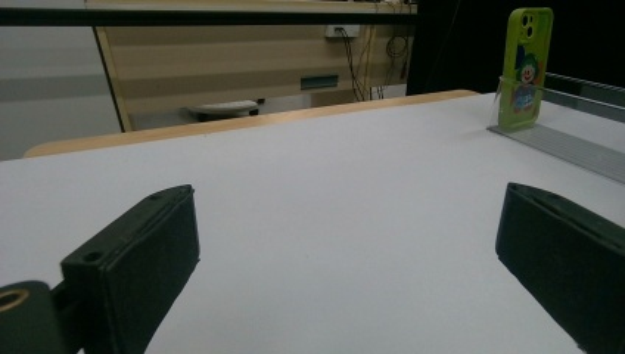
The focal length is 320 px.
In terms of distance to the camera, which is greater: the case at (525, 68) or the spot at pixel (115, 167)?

The case at (525, 68) sits farther back.

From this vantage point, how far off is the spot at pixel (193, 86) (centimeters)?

It's roughly 135.3 centimeters from the lens.

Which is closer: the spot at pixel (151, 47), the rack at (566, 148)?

The rack at (566, 148), I think.

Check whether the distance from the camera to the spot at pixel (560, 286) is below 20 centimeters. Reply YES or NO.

YES

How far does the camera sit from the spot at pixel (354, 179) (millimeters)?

The depth is 315 millimeters.

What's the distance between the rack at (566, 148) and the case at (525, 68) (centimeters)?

Somewhere around 12.0 centimeters.

